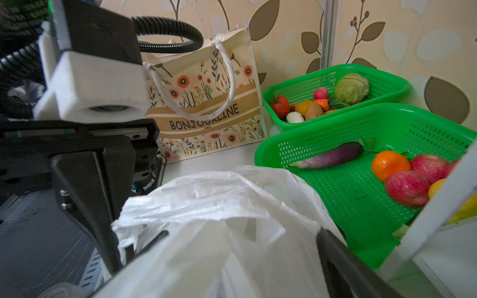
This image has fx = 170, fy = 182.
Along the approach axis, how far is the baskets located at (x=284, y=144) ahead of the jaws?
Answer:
294 millimeters
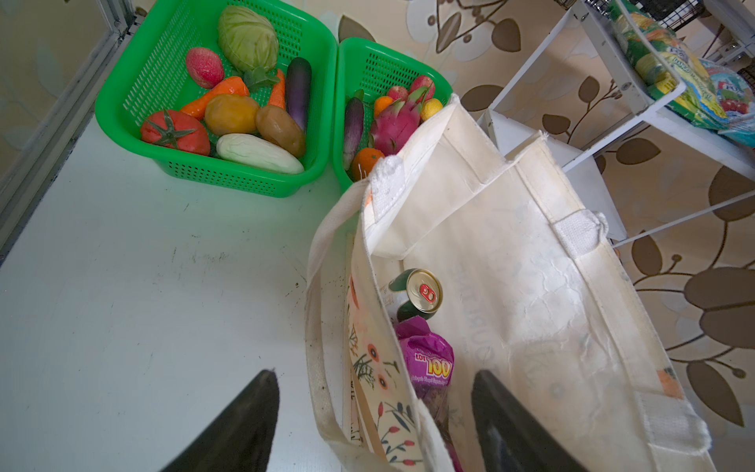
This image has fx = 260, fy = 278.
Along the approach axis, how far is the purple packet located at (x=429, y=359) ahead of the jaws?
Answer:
139 millimeters
